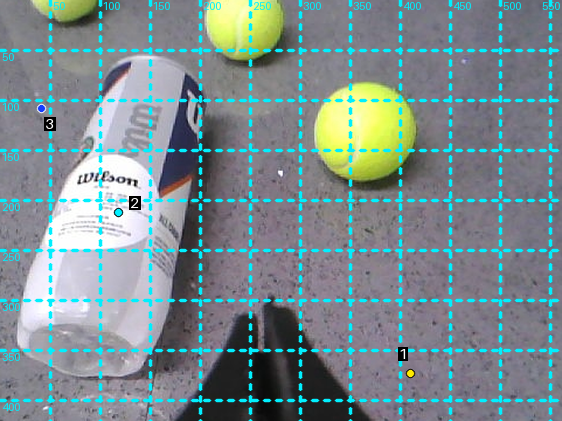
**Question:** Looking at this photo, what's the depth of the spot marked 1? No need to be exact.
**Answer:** Roughly 31 cm.

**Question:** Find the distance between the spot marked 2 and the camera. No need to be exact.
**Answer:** Roughly 30 cm.

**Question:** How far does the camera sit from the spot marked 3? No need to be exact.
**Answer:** Roughly 48 cm.

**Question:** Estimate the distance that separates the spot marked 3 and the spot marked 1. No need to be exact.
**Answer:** Roughly 36 cm.

